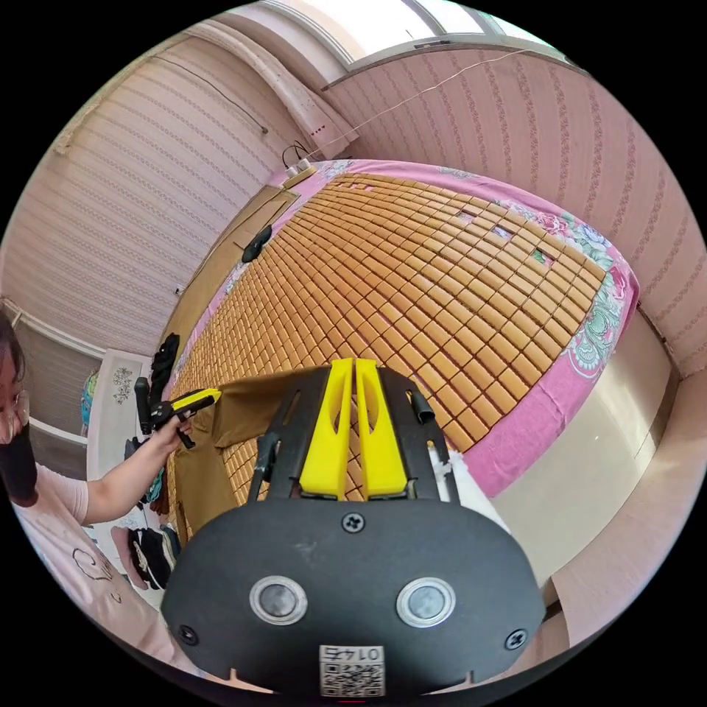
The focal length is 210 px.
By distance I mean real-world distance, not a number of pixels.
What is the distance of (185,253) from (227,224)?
39.4 centimetres

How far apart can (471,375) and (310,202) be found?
0.769 metres

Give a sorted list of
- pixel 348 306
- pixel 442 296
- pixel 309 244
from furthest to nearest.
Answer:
pixel 309 244, pixel 348 306, pixel 442 296

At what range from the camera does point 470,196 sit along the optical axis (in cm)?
30.4

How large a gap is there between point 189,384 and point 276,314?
1.895 ft

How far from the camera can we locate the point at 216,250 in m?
1.108

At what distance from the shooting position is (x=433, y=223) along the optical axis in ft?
1.088

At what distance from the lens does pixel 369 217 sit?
425 mm

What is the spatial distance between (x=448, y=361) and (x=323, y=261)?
36.6 cm

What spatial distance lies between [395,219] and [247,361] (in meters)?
0.497

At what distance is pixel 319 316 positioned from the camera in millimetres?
404

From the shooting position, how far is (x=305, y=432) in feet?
0.244

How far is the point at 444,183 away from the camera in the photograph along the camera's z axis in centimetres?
34.3

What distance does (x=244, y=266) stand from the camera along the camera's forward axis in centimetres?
71.0

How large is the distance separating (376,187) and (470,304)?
0.454 metres

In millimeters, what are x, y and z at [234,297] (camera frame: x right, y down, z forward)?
(-445, -233, 663)

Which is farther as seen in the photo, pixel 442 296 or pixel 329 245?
pixel 329 245

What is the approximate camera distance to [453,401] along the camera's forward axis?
0.242m

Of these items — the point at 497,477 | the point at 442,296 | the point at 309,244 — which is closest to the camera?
the point at 497,477

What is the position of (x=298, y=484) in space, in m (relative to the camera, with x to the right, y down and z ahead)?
(-0.019, 0.041, 0.059)

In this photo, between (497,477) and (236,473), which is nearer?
(497,477)

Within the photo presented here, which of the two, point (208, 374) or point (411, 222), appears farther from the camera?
point (208, 374)

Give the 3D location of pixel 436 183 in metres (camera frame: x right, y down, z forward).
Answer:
(0.192, -0.419, 0.356)
